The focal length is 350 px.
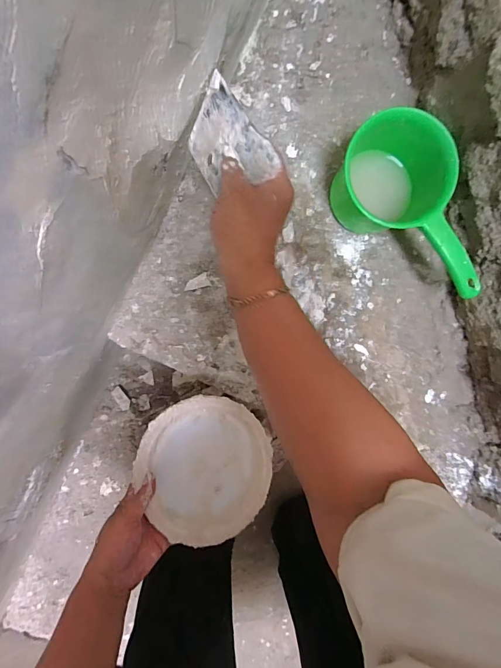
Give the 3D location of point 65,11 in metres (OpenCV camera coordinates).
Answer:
(-0.089, -0.155, 0.170)

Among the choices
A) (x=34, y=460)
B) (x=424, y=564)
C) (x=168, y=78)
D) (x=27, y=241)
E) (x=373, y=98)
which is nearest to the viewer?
(x=424, y=564)

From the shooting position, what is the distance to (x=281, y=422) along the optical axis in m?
0.302

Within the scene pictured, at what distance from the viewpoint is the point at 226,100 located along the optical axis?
311 millimetres

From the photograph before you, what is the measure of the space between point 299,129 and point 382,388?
428 mm

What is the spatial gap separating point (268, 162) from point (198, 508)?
1.310 ft

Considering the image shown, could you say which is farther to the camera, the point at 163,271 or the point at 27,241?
the point at 163,271

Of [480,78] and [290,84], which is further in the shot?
[290,84]

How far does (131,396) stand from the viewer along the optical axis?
0.768m

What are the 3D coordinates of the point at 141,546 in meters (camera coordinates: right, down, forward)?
(-0.123, 0.240, 0.400)

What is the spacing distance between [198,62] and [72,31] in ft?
0.729

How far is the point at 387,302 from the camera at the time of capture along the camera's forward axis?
57.3 centimetres

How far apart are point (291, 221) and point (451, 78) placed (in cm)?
26.0

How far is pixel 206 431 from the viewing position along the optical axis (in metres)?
0.474

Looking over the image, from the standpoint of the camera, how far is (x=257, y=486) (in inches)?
18.67

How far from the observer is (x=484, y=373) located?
0.529 meters

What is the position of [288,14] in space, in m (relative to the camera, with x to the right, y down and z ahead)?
(0.054, -0.454, 0.502)

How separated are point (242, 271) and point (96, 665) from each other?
0.377 meters

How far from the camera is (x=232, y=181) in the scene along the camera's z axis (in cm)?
29.5

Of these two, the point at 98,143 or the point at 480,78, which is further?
the point at 480,78

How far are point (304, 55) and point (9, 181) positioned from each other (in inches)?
20.00

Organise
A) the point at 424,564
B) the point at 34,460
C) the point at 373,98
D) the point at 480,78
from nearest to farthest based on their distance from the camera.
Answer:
the point at 424,564, the point at 480,78, the point at 34,460, the point at 373,98

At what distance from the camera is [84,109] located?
21.6 centimetres
